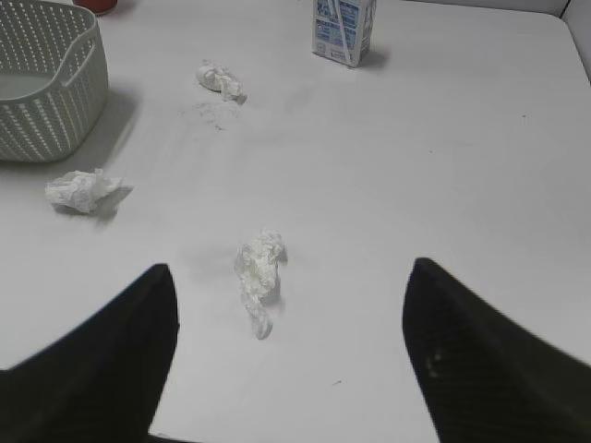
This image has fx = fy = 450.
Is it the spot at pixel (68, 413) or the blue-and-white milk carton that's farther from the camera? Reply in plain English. The blue-and-white milk carton is further.
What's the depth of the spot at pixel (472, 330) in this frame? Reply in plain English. About 8.4 cm from the camera.
